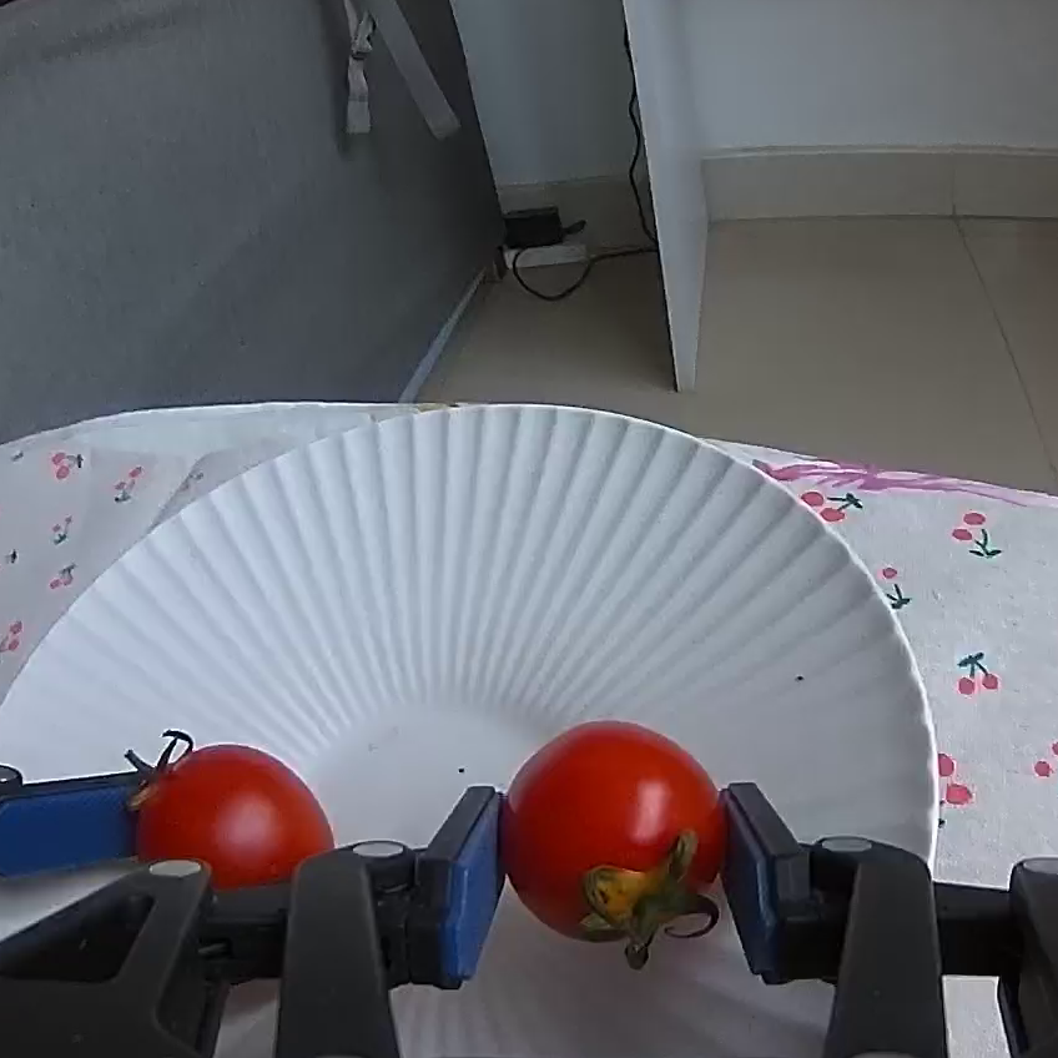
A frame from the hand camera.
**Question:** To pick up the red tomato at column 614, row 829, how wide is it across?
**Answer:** roughly 3.4 cm

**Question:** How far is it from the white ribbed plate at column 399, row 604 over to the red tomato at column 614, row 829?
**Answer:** They're about 11.9 cm apart.

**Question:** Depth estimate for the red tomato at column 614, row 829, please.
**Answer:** 13.0 cm.

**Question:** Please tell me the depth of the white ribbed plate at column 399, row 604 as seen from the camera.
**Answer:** It's 23.2 cm away.

